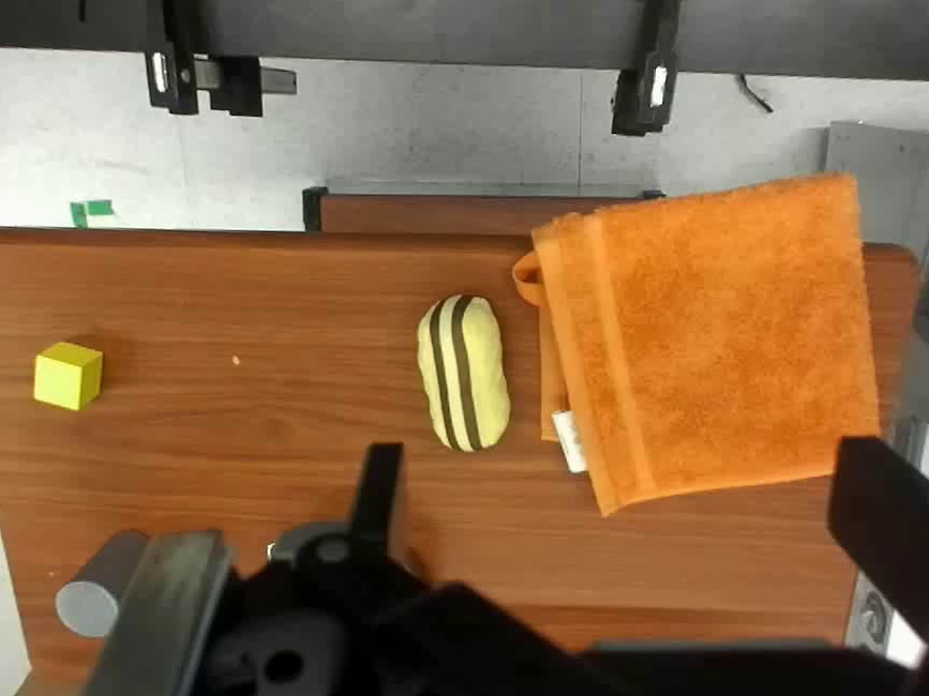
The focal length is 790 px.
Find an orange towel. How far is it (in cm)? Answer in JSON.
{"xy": [698, 291], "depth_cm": 43.1}
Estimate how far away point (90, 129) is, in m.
1.198
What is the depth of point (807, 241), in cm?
41.9
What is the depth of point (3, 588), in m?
1.534
